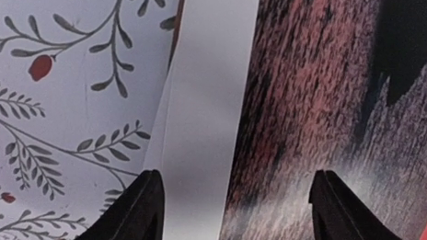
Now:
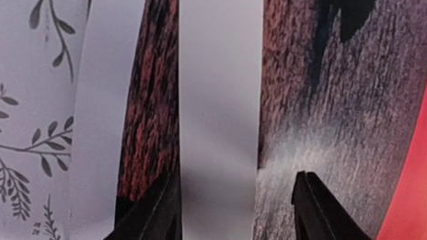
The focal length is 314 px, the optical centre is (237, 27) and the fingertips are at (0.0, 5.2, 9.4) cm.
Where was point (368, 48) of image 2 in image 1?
[410, 111]
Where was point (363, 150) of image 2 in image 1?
[394, 201]
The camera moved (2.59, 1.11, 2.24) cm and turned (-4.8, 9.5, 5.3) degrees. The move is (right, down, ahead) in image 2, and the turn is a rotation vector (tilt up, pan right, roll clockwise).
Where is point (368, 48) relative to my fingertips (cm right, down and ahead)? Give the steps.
In image 1: (410, 111)
Lens distortion: too large to triangulate
Depth by eye ~ 12.0 cm
Right of the camera ~ 5.3 cm
Down from the camera ~ 0.8 cm
From the fingertips = (right, down, depth) - fingertips = (5.3, 0.8, 12.0) - (0.0, 5.2, 9.4) = (5.3, -4.4, 2.6) cm
Between the fingers? no
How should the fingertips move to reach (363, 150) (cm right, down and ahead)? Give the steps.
In image 1: (394, 201)
Lens distortion: too large to triangulate
Depth by eye ~ 12.4 cm
Right of the camera ~ 5.5 cm
Down from the camera ~ 5.4 cm
From the fingertips = (right, down, depth) - fingertips = (5.5, 5.4, 12.4) - (0.0, 5.2, 9.4) = (5.5, 0.2, 3.0) cm
Between the fingers? no
